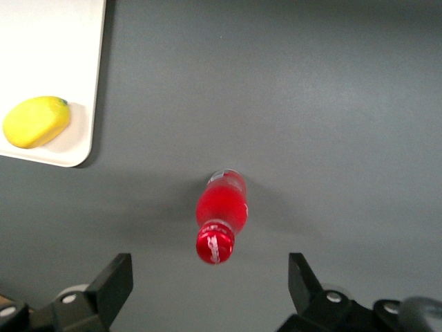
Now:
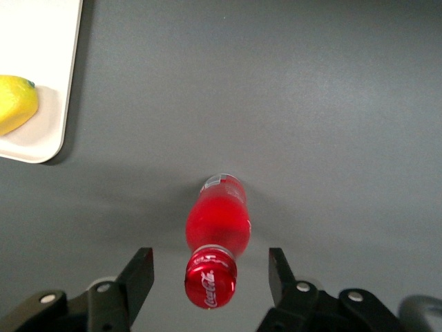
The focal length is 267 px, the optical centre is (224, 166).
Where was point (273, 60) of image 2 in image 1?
[264, 70]
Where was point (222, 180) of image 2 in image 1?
[225, 174]
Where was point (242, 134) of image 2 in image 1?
[240, 134]
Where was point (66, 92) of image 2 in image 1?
[92, 106]
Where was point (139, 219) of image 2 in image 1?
[156, 211]
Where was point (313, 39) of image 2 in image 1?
[298, 50]
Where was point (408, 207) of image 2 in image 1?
[391, 192]
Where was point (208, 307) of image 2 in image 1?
[214, 263]
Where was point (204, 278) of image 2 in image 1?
[209, 241]
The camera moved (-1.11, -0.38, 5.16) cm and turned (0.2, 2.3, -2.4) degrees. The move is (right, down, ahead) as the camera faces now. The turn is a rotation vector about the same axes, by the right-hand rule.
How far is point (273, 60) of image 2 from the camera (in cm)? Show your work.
Match in image 1: (264, 70)
Lens distortion: small
Without the rotation = (264, 70) rotated by (-0.2, -2.3, 2.4) degrees = (257, 73)
Parallax in x = 257 - 273 = -16 px
Pixels from centre = 257 - 224 = 33 px
Depth = (focal length * move right - pixels from centre * move ahead) / parallax = (267 * (-1.11) - 33 * 5.16) / (-16) = (-296.37 - 170.28) / (-16) = -466.65 / (-16) = 29.2 cm
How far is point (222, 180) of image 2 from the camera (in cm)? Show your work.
Match in image 1: (225, 174)
Lens distortion: small
Without the rotation = (225, 174) rotated by (-0.2, -2.3, 2.4) degrees = (214, 175)
Parallax in x = 214 - 222 = -8 px, too small to triangulate
Depth: about 27.4 cm
